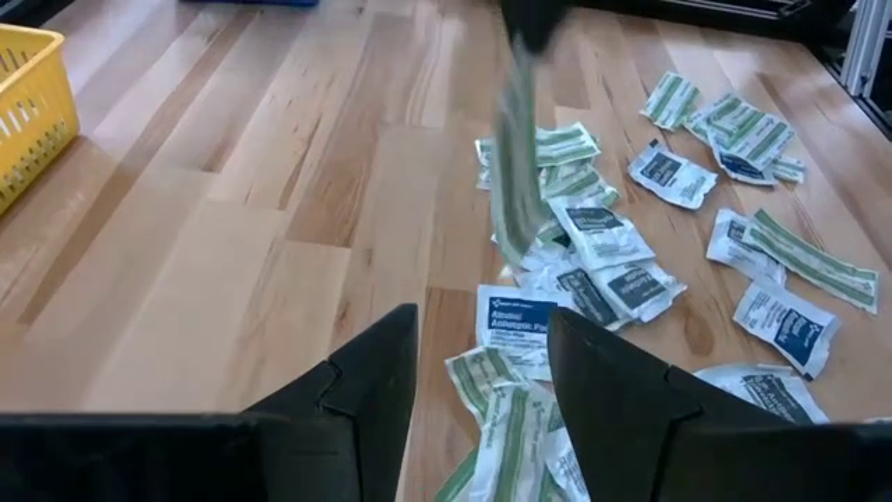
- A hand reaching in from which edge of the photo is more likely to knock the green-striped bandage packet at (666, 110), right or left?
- right
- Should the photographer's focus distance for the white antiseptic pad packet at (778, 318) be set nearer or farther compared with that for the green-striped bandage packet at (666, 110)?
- nearer
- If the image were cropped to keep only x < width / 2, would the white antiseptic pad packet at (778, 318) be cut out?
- yes
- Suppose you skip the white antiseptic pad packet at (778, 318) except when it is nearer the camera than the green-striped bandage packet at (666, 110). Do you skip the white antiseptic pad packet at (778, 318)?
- no
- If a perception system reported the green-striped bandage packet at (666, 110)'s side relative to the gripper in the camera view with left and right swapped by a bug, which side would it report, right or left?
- left
